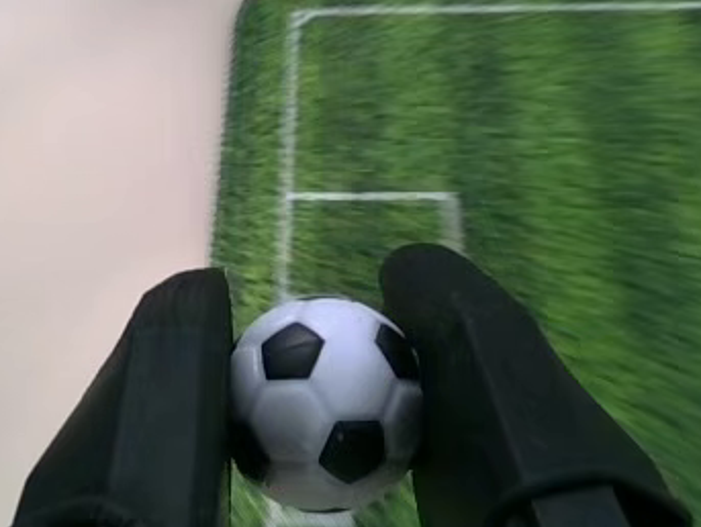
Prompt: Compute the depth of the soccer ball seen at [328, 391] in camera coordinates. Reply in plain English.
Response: The depth is 0.078m.

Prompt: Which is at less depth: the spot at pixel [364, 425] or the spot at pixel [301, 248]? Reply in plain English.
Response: The spot at pixel [364, 425] is closer.

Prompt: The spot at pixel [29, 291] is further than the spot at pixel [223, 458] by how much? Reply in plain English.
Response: Around 0.085m deeper.

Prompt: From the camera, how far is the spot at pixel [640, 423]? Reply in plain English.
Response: Depth: 0.139m.

